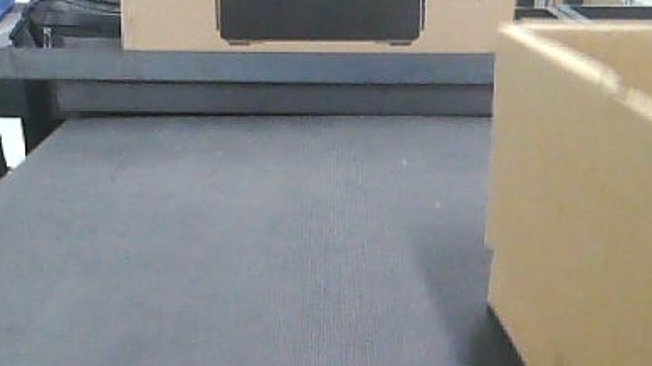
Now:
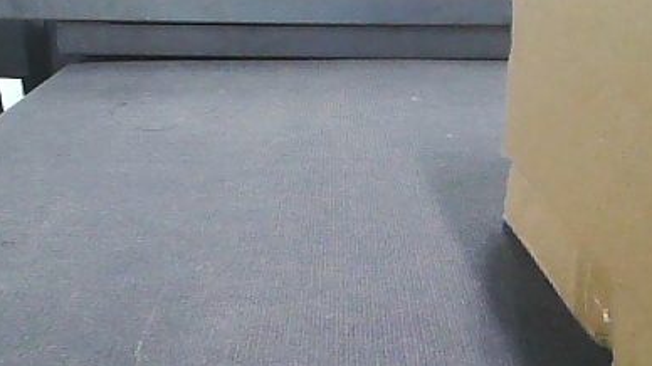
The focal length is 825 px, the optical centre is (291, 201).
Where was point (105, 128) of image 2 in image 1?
[105, 195]
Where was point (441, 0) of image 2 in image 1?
[430, 61]
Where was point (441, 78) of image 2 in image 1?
[430, 138]
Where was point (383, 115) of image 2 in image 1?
[374, 180]
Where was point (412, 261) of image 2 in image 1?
[400, 347]
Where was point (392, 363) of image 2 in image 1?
out of view
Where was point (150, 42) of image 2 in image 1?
[148, 100]
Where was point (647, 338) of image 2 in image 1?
out of view
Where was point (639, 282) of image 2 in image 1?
out of view
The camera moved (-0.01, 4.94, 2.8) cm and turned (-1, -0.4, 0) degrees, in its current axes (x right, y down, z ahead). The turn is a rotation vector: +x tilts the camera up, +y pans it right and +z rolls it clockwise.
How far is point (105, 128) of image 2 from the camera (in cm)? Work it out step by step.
Match in image 1: (105, 195)
Lens distortion: small
With the camera's turn undone = (105, 195) rotated by (1, 0.4, 0) degrees = (111, 181)
Parallax in y = 181 − 128 = 53 px
Pixels from centre = 181 − 201 = -20 px
Depth = (focal length × move down − pixels from centre × move ahead) / parallax = (825 × 4.94 − (-20) × 2.8) / 53 = (4075.5 − (-56)) / 53 = 4131.5 / 53 = 78.0 cm
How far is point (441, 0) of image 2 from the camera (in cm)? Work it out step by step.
Match in image 1: (430, 61)
Lens distortion: small
With the camera's turn undone = (430, 61) rotated by (1, 0.4, 0) degrees = (436, 46)
Parallax in y = 46 − 0 = 46 px
Pixels from centre = 46 − 201 = -155 px
Depth = (focal length × move down − pixels from centre × move ahead) / parallax = (825 × 4.94 − (-155) × 2.8) / 46 = (4075.5 − (-434)) / 46 = 4509.5 / 46 = 98.0 cm
